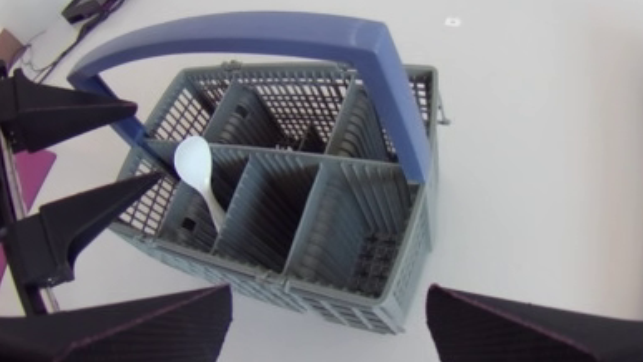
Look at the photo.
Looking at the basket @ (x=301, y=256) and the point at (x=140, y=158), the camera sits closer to the basket @ (x=301, y=256).
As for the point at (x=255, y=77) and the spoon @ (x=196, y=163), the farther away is the point at (x=255, y=77).
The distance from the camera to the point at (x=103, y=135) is 0.518 m.
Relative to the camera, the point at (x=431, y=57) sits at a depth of 0.387 m.
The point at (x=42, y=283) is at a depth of 0.141 m.
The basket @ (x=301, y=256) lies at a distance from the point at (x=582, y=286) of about 0.216 m.
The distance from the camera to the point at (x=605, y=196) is 0.257 m.
